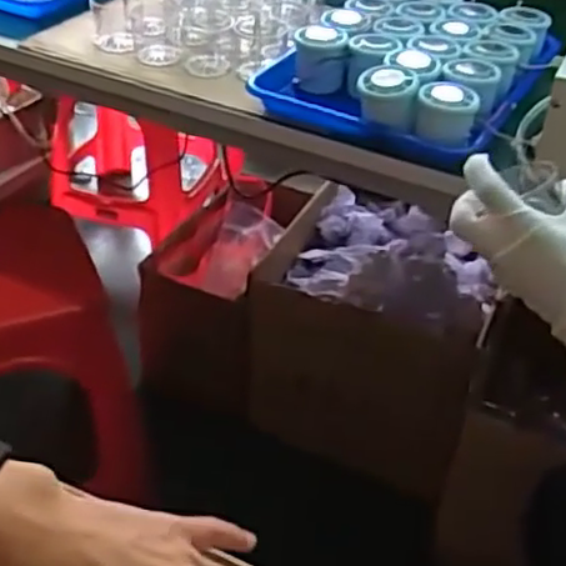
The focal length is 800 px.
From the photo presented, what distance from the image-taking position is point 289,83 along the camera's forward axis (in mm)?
817

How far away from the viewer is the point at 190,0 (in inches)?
37.33

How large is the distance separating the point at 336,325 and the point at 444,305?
0.641 ft

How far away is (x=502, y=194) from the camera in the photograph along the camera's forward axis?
0.530 metres

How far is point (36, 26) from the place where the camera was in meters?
0.991

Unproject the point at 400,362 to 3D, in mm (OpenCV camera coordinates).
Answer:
(175, 118, 1208)

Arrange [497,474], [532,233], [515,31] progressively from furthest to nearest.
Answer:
[497,474] → [515,31] → [532,233]

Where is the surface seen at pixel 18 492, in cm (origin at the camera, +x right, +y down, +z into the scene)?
(-10.7, 8.5, 33.1)

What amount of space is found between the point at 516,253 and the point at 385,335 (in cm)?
67.8

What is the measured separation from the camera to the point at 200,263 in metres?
1.458

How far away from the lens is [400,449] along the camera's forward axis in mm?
1274

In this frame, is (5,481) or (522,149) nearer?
(5,481)

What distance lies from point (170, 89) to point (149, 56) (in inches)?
4.05

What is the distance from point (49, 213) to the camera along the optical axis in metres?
1.221

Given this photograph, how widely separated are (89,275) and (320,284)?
36.3cm

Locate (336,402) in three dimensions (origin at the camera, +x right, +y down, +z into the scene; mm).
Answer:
(86, 191, 1307)

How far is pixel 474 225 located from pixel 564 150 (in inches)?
7.75

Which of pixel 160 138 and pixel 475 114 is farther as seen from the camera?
pixel 160 138

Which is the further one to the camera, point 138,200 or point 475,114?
point 138,200

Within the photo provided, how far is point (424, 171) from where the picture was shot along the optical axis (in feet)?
2.475

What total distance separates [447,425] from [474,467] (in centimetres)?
13.2

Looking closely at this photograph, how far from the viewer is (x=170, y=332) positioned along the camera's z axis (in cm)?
144.2

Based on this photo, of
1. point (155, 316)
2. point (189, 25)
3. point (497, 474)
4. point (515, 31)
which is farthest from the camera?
point (155, 316)
